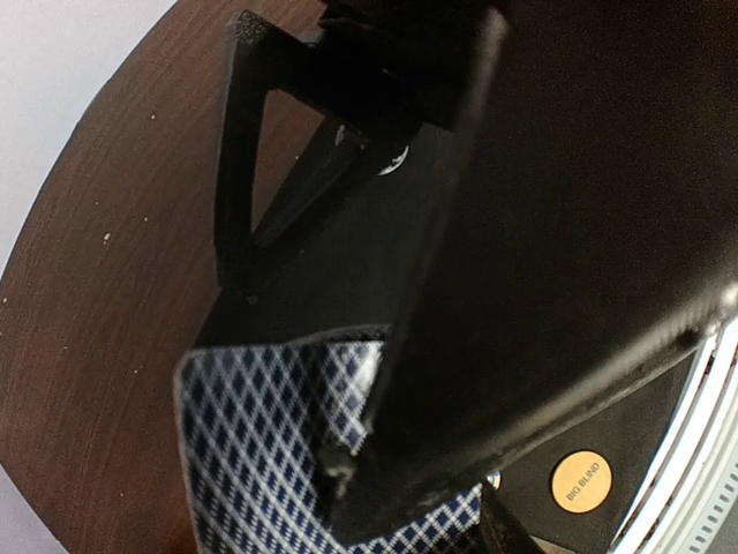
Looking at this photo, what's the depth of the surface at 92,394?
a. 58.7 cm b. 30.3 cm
b
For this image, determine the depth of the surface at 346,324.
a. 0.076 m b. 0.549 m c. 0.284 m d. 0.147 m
c
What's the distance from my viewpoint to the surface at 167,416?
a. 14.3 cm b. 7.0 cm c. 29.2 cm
c
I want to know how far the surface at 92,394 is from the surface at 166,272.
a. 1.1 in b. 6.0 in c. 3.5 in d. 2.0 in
b
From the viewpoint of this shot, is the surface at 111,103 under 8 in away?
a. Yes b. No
b
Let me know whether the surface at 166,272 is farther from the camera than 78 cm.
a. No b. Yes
a
